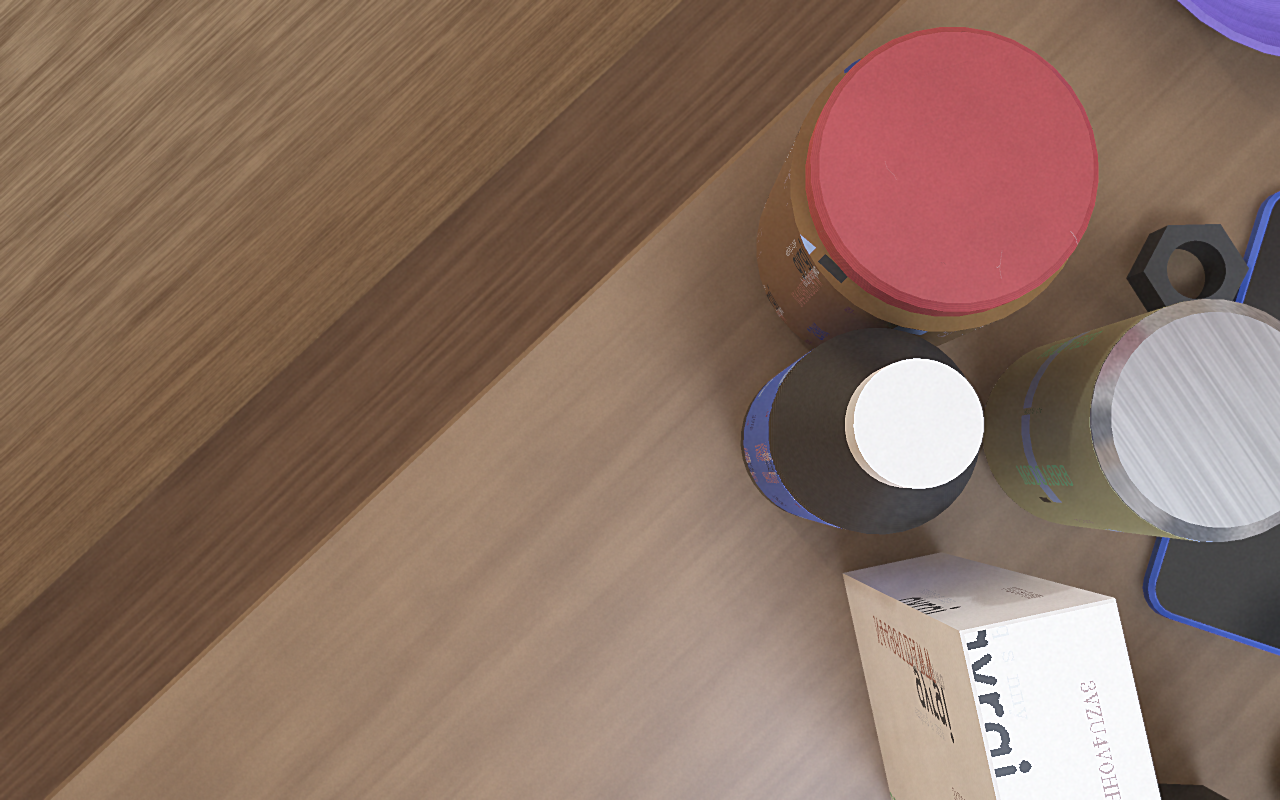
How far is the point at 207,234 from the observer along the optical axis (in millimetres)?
909

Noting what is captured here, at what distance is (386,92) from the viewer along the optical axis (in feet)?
3.112

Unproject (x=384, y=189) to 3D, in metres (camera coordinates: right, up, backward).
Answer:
(-0.217, 0.179, -1.121)

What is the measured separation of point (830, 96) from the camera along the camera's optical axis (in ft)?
1.146

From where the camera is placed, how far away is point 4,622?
1.308m

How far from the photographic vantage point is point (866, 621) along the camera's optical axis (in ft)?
1.436

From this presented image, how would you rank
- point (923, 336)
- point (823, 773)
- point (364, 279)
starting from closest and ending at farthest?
point (923, 336)
point (823, 773)
point (364, 279)

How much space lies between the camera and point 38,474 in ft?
3.411

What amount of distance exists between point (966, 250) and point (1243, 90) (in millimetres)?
206

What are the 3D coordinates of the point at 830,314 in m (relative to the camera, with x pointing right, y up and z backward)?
(0.058, 0.026, -0.399)

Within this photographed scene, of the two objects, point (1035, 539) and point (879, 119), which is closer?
point (879, 119)

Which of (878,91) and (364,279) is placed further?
(364,279)

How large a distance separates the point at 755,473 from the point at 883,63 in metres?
0.149

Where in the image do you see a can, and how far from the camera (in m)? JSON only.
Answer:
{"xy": [1147, 425], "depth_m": 0.353}

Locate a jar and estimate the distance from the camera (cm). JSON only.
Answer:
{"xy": [928, 190], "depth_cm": 34.6}

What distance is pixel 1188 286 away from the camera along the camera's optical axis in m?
0.478

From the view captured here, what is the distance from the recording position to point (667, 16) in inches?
53.44

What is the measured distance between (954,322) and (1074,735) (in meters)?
0.117

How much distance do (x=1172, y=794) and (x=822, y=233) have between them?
244 mm
